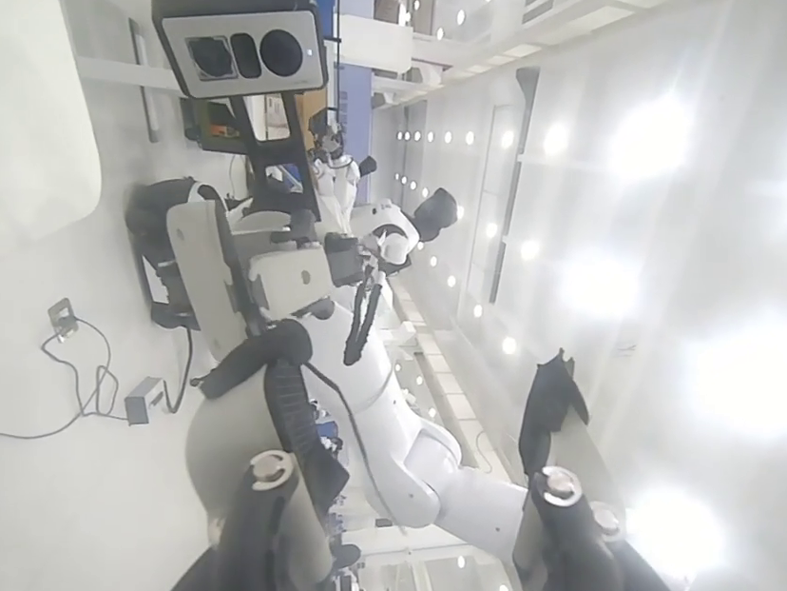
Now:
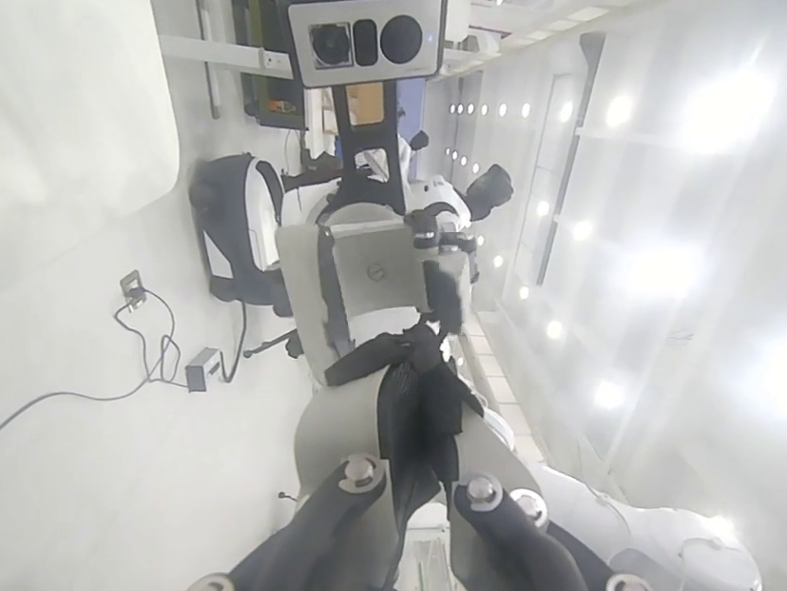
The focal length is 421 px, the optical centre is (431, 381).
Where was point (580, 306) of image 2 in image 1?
[531, 322]
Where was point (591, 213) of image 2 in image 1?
[537, 234]
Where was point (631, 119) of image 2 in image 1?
[567, 147]
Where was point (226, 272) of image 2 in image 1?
[163, 297]
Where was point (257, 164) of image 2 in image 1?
[199, 188]
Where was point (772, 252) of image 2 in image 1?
[699, 267]
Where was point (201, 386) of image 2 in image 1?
[143, 418]
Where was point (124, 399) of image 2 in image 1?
[54, 435]
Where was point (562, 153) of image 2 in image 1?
[506, 178]
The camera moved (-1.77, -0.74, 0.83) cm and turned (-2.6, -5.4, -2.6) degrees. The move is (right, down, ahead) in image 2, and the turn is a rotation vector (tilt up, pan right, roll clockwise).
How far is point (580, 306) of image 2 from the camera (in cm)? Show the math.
Match in image 1: (531, 322)
Lens distortion: small
With the camera's turn undone = (531, 322) rotated by (2.6, 5.4, 2.6) degrees = (578, 306)
Disparity in x = 578 - 580 = -2 px, too small to triangulate
Depth: about 593.4 cm
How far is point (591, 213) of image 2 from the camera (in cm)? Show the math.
Match in image 1: (537, 234)
Lens distortion: small
With the camera's turn undone = (537, 234) rotated by (2.6, 5.4, 2.6) degrees = (590, 214)
Disparity in x = 590 - 591 = -1 px, too small to triangulate
Depth: about 570.4 cm
